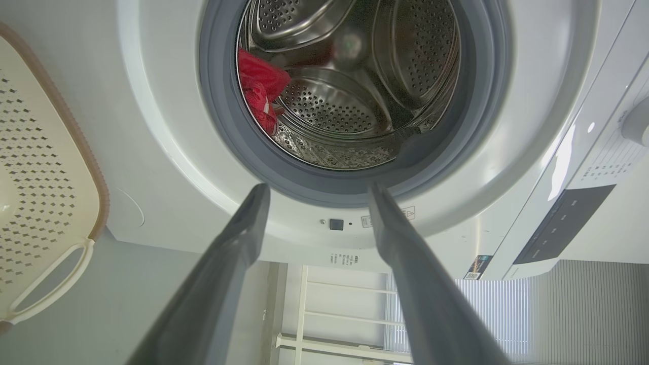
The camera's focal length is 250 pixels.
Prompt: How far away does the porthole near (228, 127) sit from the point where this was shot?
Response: 32.8 centimetres.

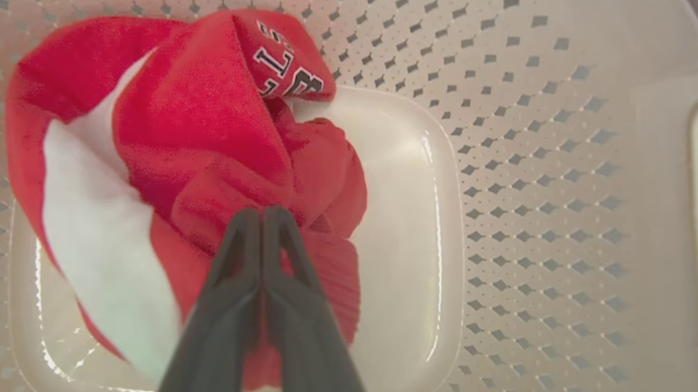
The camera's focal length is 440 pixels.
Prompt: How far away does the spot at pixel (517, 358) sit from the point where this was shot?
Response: 23.5 centimetres.

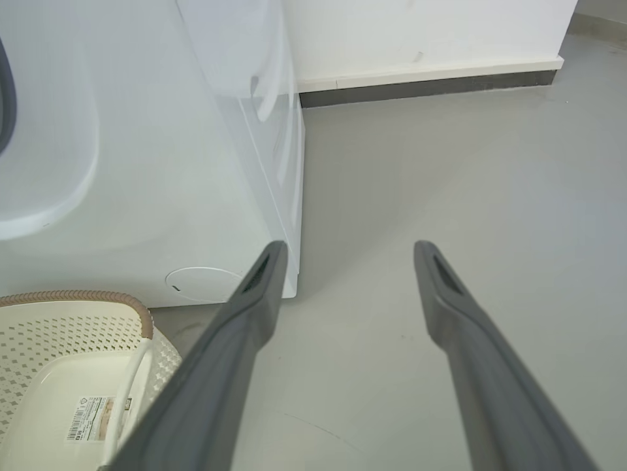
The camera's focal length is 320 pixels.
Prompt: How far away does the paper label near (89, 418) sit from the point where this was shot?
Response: 46.8 centimetres.

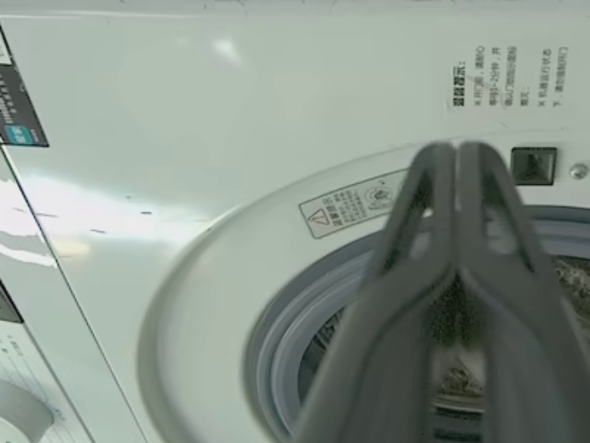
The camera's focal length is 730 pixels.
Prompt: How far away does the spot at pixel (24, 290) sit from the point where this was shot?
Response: 43.1 centimetres.

